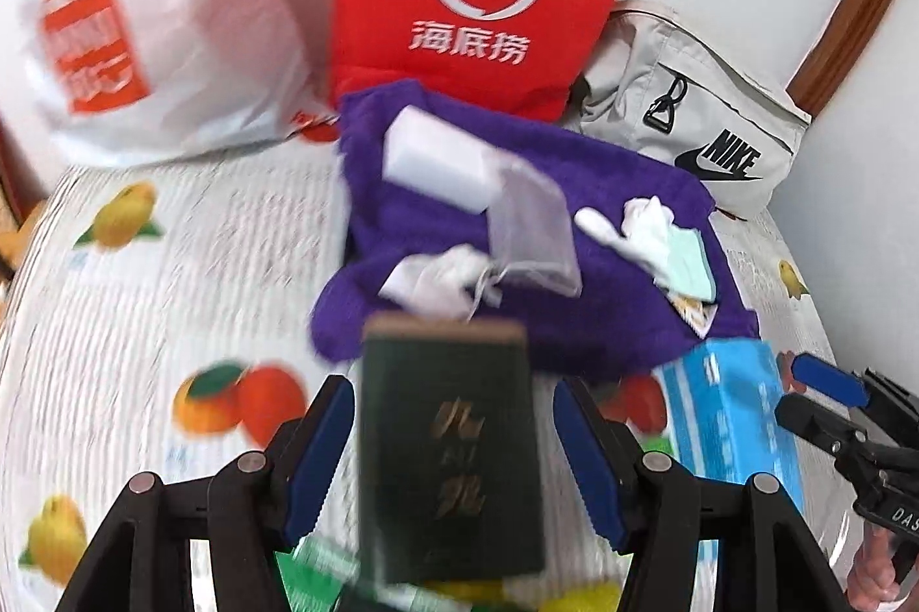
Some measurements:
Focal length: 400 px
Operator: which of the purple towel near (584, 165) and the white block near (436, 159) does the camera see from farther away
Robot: the purple towel
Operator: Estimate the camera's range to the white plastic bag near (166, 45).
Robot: 15.7 cm
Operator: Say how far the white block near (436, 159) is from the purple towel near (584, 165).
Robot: 17.6 cm
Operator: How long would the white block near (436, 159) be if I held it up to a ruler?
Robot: 8.5 cm
